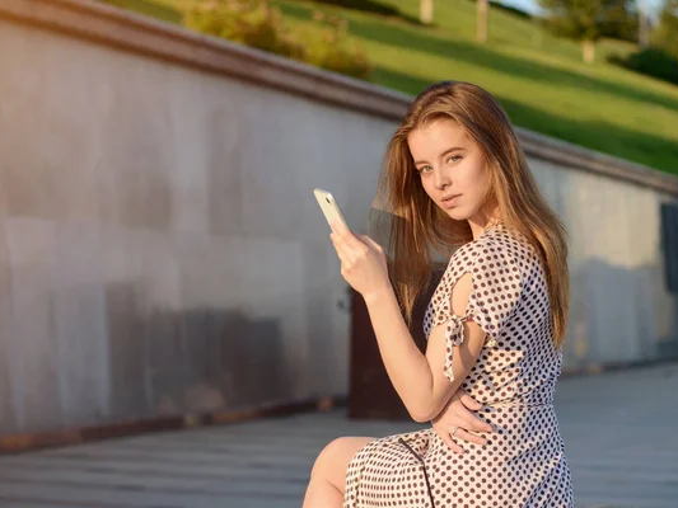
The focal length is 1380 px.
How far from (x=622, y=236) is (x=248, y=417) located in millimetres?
10070

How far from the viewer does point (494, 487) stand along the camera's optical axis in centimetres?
325

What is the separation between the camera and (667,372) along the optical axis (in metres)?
17.1

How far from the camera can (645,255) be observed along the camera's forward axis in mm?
19993

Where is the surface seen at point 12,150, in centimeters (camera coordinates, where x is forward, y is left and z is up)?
(844, 199, 63)

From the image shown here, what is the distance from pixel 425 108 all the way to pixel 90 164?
5918mm

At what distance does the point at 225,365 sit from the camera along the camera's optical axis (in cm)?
1029

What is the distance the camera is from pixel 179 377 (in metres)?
9.75

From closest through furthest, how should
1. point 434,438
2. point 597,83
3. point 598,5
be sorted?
point 434,438, point 597,83, point 598,5

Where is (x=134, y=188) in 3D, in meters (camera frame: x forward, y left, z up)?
(9.46, 1.40, 0.45)

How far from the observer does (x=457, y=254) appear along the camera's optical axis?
329cm

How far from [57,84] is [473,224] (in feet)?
19.1

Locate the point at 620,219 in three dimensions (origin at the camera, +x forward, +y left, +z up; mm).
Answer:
(19341, -3936, 490)

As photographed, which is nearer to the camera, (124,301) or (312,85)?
(124,301)

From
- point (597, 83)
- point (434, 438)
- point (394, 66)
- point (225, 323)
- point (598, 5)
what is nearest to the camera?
point (434, 438)

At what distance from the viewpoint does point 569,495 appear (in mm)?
3442

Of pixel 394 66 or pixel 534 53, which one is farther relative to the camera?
pixel 534 53

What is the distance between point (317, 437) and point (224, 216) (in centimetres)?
208

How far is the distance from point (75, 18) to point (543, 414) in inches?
247

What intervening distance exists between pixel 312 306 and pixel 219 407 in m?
1.66

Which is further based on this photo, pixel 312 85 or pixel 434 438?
pixel 312 85

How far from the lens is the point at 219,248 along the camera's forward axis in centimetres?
1033

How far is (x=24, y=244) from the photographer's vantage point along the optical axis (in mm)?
8455
